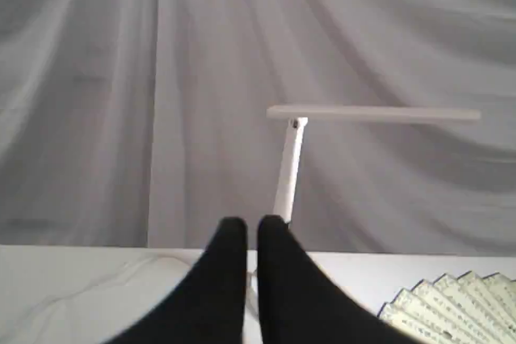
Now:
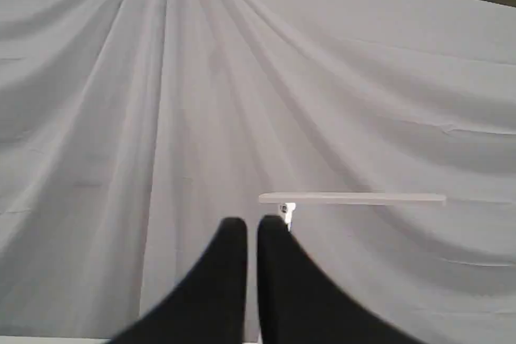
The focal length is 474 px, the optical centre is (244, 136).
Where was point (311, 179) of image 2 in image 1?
[324, 73]
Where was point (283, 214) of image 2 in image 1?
[294, 130]
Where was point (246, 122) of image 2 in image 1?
[255, 11]
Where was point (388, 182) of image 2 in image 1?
[406, 76]
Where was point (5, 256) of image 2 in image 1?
[12, 152]
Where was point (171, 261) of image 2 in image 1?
[178, 157]
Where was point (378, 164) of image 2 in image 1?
[397, 56]
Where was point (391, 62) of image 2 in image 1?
out of view
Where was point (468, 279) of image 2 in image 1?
[480, 173]
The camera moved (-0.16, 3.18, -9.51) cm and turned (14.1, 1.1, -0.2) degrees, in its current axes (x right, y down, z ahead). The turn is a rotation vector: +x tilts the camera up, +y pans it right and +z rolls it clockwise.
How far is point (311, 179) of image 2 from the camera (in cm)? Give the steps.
Same point in image 1: (324, 73)
Lens distortion: small
Corrected for the turn = (324, 73) rotated by (-14.1, -1.1, 0.2) degrees = (314, 191)
Parallax in y = 191 − 179 = 12 px
Pixels from centre = 191 − 136 = 55 px
Depth = (focal length × move down − pixels from centre × move ahead) ÷ parallax = (474 × 3.18 − 55 × (-9.51)) ÷ 12 = (1507.32 − (-523.05)) ÷ 12 = 2030.37 ÷ 12 = 169.2 cm
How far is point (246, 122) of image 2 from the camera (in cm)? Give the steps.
Same point in image 1: (255, 11)
Lens distortion: small
Corrected for the turn = (255, 11) rotated by (-14.1, -1.1, 0.2) degrees = (246, 130)
Parallax in y = 130 − 122 = 8 px, too small to triangulate
Depth ≈ 168.5 cm
